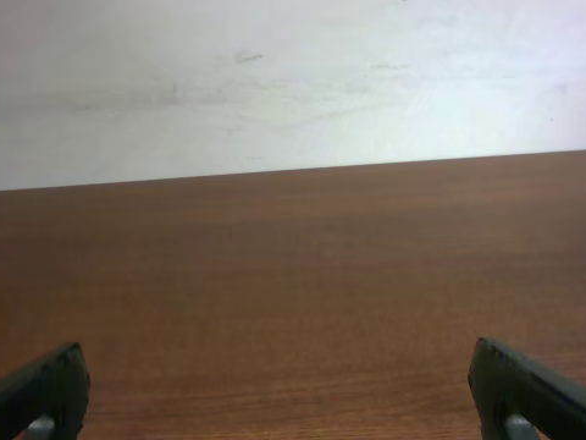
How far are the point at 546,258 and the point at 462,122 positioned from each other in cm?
27.4

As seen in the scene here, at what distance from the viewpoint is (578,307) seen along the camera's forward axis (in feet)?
1.12

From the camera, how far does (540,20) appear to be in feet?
1.76

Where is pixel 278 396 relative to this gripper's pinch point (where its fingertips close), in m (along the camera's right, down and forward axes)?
(-0.007, 0.092, 0.186)

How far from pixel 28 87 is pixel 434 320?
2.014 feet

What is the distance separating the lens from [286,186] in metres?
0.58

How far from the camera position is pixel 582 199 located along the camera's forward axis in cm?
50.1

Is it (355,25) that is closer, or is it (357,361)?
(357,361)

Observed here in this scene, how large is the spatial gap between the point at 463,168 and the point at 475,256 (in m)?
0.23

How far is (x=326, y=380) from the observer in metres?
0.29

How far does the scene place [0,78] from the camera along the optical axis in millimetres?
552

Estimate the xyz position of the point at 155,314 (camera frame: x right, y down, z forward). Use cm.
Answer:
(-12.7, 8.7, 36.1)

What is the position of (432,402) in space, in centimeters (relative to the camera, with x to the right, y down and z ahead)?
(9.5, 12.5, 27.1)

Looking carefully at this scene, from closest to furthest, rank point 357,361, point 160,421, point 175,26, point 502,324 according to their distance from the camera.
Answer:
1. point 160,421
2. point 357,361
3. point 502,324
4. point 175,26

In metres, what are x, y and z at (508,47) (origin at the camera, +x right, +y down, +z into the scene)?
(0.297, -0.239, 0.552)

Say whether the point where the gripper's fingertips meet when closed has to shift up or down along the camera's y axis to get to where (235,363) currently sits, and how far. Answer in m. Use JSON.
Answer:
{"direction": "down", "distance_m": 0.079}

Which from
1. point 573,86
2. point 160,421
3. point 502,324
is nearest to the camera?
point 160,421

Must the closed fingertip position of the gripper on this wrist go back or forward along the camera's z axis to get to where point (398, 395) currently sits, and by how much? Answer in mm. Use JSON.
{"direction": "forward", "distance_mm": 183}

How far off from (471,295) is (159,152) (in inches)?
18.85

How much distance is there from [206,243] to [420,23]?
1.327ft

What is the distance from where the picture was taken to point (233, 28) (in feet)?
1.73

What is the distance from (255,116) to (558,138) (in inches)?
18.56

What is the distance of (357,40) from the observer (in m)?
0.54

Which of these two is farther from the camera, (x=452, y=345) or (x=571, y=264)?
(x=571, y=264)

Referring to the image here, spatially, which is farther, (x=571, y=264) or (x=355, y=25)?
(x=355, y=25)

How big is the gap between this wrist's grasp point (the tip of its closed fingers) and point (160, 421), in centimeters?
22.0

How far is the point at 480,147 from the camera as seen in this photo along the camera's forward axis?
62.6 cm
